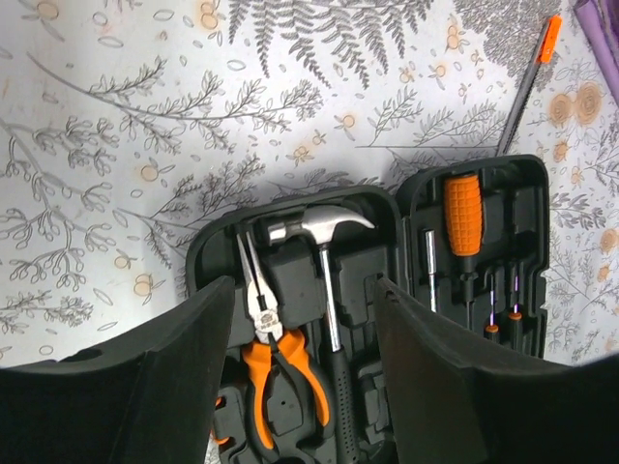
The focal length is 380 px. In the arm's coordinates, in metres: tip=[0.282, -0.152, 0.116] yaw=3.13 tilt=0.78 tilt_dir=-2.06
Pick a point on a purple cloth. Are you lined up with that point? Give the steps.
Purple cloth: pixel (594, 21)
Spot straight below the gripper: (244, 241)
Error right in the image ≈ 0.317 m
Error up in the image ≈ 0.170 m
Image right, in the arm's axes = (cos(yaw), sin(yaw)) = (cos(3.13), sin(3.13)) = (-1.000, 0.012)
Image up, in the arm's axes = (-sin(yaw), cos(yaw)) = (-0.012, -1.000)
Move = error right · image right + error up · image up = 0.317 · (-1.000, 0.012) + 0.170 · (-0.012, -1.000) = (-0.319, -0.166) m
Goal = tip + move = (0.282, -0.152) + (-0.319, -0.166) = (-0.037, -0.318) m
Distance to move = √((-0.319)² + (-0.166)²) = 0.360 m
Lined up (within 0.02 m)? 0.360 ≥ 0.02, so no
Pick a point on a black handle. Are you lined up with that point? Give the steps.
Black handle: pixel (344, 425)
Spot straight below the gripper: (244, 241)
Error right in the image ≈ 0.071 m
Error up in the image ≈ -0.148 m
Image right, in the arm's axes = (cos(yaw), sin(yaw)) = (cos(3.13), sin(3.13)) = (-1.000, 0.012)
Image up, in the arm's axes = (-sin(yaw), cos(yaw)) = (-0.012, -1.000)
Move = error right · image right + error up · image up = 0.071 · (-1.000, 0.012) + (-0.148) · (-0.012, -1.000) = (-0.069, 0.149) m
Goal = tip + move = (0.282, -0.152) + (-0.069, 0.149) = (0.213, -0.003) m
Distance to move = √((-0.069)² + 0.149²) = 0.164 m
Lined up (within 0.02 m)? 0.164 ≥ 0.02, so no
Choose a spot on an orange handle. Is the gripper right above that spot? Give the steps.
Orange handle: pixel (462, 195)
Spot straight below the gripper: (244, 241)
Error right in the image ≈ 0.162 m
Error up in the image ≈ 0.023 m
Image right, in the arm's axes = (cos(yaw), sin(yaw)) = (cos(3.13), sin(3.13)) = (-1.000, 0.012)
Image up, in the arm's axes = (-sin(yaw), cos(yaw)) = (-0.012, -1.000)
Move = error right · image right + error up · image up = 0.162 · (-1.000, 0.012) + 0.023 · (-0.012, -1.000) = (-0.162, -0.021) m
Goal = tip + move = (0.282, -0.152) + (-0.162, -0.021) = (0.120, -0.173) m
Distance to move = √((-0.162)² + (-0.021)²) = 0.163 m
Lined up (within 0.02 m)? 0.163 ≥ 0.02, so no
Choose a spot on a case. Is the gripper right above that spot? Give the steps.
Case: pixel (390, 250)
Spot straight below the gripper: (244, 241)
Error right in the image ≈ 0.097 m
Error up in the image ≈ -0.013 m
Image right, in the arm's axes = (cos(yaw), sin(yaw)) = (cos(3.13), sin(3.13)) = (-1.000, 0.012)
Image up, in the arm's axes = (-sin(yaw), cos(yaw)) = (-0.012, -1.000)
Move = error right · image right + error up · image up = 0.097 · (-1.000, 0.012) + (-0.013) · (-0.012, -1.000) = (-0.097, 0.014) m
Goal = tip + move = (0.282, -0.152) + (-0.097, 0.014) = (0.185, -0.138) m
Distance to move = √((-0.097)² + 0.014²) = 0.098 m
Lined up (within 0.02 m)? 0.098 ≥ 0.02, so no
